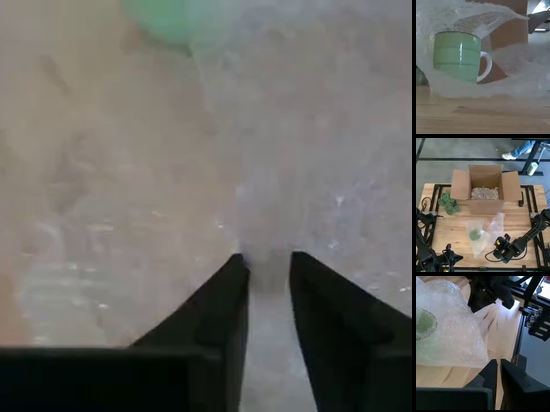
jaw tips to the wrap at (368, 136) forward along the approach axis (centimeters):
7.8
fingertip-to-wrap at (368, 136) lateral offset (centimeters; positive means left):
-5.0
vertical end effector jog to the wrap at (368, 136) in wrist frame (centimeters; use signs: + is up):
+2.5
